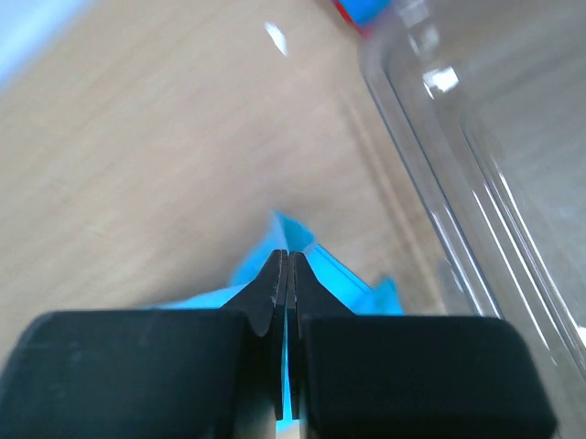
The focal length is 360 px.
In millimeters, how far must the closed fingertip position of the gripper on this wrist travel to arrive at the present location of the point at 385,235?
185

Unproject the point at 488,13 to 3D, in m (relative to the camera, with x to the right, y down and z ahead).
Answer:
(0.159, -0.169, 0.290)

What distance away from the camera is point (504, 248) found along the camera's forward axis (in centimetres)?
28.6

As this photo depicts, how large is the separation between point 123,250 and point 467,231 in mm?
351

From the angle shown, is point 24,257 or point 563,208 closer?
point 563,208

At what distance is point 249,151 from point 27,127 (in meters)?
0.311

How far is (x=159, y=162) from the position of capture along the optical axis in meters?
0.386

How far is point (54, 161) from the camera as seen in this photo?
0.432 m

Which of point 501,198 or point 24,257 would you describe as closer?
point 501,198

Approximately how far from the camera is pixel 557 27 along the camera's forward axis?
0.906ft

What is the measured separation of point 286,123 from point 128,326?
326 millimetres

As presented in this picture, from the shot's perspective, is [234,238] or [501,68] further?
[234,238]

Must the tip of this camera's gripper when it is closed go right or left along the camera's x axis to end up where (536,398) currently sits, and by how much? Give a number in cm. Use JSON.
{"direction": "right", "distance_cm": 2.4}

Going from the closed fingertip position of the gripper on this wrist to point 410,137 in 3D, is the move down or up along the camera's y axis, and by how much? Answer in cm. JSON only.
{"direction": "up", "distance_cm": 8.9}

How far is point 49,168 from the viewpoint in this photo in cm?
43.4

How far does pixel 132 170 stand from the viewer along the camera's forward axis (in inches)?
15.62

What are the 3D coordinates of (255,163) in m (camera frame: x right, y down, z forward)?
(-0.038, -0.055, 0.352)

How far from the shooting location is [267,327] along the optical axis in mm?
70

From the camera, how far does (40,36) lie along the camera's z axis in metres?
0.443

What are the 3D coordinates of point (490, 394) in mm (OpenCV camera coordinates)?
(17, 15, 30)

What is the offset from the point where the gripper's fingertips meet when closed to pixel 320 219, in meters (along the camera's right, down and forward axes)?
(0.027, -0.017, 0.183)

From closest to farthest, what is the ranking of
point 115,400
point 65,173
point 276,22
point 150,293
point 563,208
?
point 115,400 → point 563,208 → point 276,22 → point 150,293 → point 65,173

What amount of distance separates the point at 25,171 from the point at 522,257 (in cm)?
55.3

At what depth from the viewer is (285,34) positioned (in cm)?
34.5

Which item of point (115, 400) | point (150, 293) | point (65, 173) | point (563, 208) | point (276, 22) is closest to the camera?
point (115, 400)

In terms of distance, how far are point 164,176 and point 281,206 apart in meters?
0.137

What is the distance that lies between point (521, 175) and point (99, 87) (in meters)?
0.444
